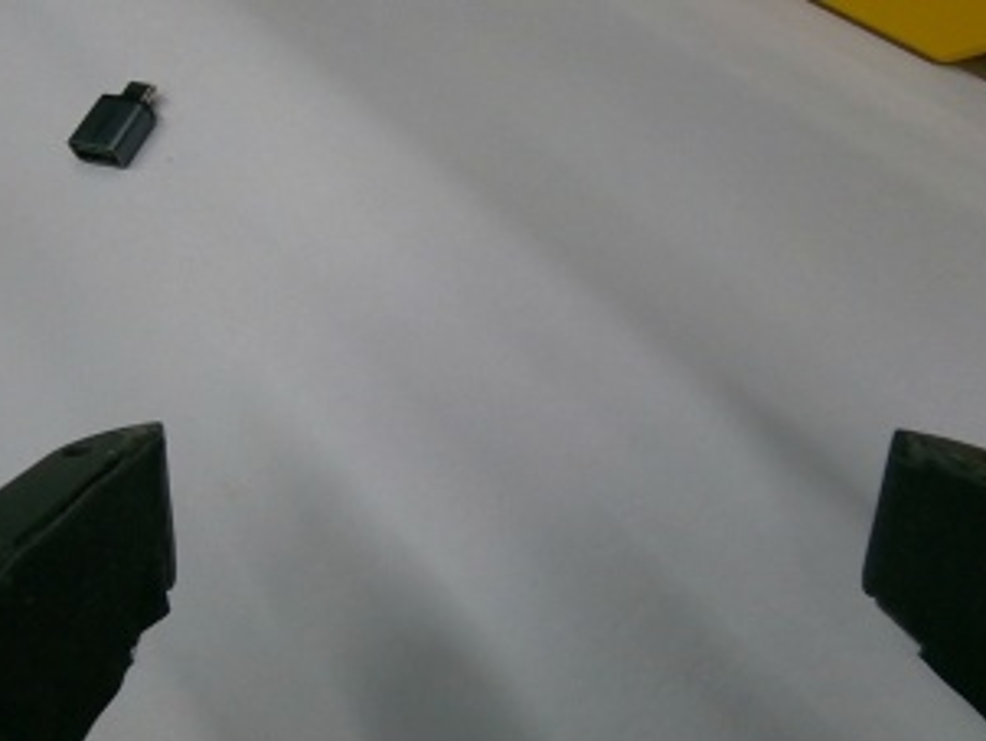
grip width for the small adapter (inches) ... 0.6
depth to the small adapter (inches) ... 7.0
